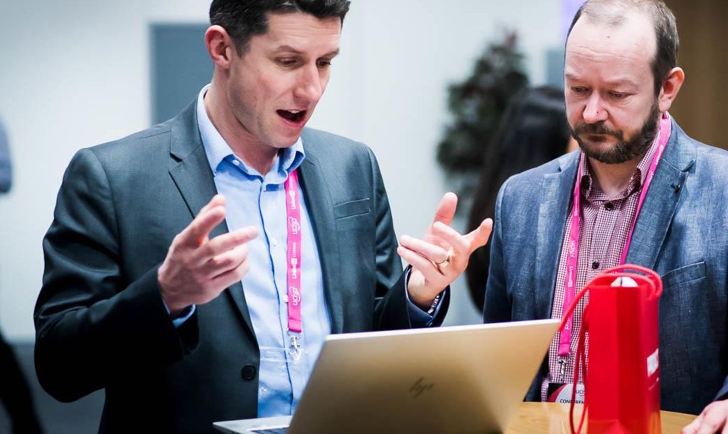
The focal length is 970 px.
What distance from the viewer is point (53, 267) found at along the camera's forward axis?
2.05 metres

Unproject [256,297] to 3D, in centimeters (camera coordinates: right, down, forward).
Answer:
(-24, 18, 214)

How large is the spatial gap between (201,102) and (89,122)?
8.87ft

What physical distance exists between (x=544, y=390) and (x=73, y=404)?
3.42m

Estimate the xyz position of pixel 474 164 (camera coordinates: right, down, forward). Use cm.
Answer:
(71, -34, 630)

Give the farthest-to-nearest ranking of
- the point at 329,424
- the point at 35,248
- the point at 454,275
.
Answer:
the point at 35,248
the point at 454,275
the point at 329,424

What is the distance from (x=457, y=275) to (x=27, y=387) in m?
3.41

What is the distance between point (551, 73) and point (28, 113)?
3.31 metres

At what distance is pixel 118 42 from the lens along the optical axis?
16.2ft

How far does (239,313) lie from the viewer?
6.85 feet

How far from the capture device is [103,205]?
6.87 ft

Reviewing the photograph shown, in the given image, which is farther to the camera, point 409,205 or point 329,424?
point 409,205

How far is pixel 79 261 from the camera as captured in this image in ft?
6.75

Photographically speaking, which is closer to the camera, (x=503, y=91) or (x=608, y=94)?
(x=608, y=94)

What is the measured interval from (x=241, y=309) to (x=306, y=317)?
17 centimetres

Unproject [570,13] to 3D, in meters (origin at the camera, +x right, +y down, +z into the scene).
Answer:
(1.36, -1.34, 6.39)

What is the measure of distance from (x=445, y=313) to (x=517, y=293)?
307 mm

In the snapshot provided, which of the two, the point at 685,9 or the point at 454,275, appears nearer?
the point at 454,275

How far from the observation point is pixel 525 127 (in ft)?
13.0

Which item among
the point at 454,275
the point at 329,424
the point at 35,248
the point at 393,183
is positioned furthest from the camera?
the point at 393,183

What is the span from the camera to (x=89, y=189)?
2.11 metres

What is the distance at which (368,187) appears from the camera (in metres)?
2.44

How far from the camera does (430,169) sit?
6.21 metres
